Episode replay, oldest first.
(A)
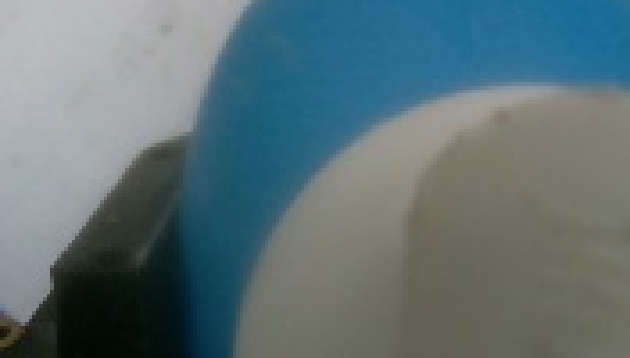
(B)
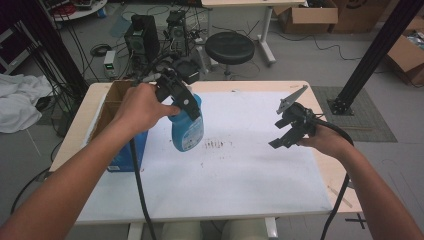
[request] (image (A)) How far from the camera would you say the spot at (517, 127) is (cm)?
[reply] Approximately 5.9 centimetres.
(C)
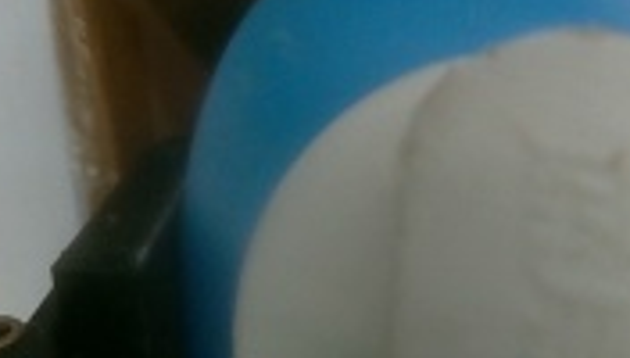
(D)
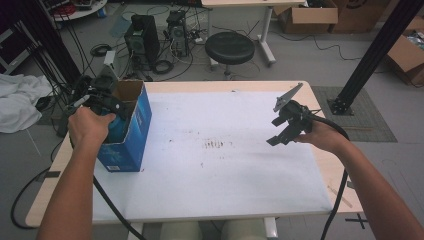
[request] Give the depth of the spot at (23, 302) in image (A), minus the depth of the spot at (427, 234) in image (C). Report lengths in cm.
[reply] 30.6 centimetres.
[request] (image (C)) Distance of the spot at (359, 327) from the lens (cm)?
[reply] Approximately 6.2 centimetres.
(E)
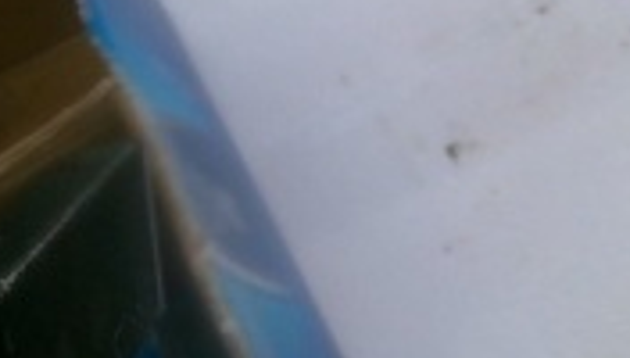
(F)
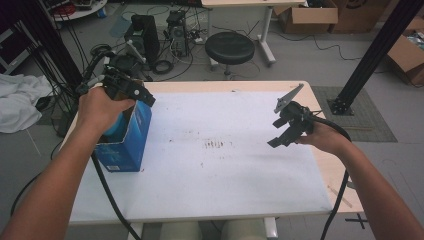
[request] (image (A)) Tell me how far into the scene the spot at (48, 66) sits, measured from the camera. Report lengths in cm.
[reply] Approximately 36.3 centimetres.
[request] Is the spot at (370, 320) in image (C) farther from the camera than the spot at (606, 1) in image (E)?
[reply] No.
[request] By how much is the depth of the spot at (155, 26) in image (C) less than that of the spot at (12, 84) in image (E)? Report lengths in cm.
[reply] 20.3 centimetres.
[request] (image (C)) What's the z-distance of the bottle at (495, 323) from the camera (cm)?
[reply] Approximately 5.9 centimetres.
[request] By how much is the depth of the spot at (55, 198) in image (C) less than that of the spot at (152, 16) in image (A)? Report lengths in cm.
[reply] 5.8 centimetres.
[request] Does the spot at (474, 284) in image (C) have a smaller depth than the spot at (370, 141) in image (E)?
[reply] Yes.
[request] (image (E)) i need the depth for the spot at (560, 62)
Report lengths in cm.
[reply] Approximately 33.6 centimetres.
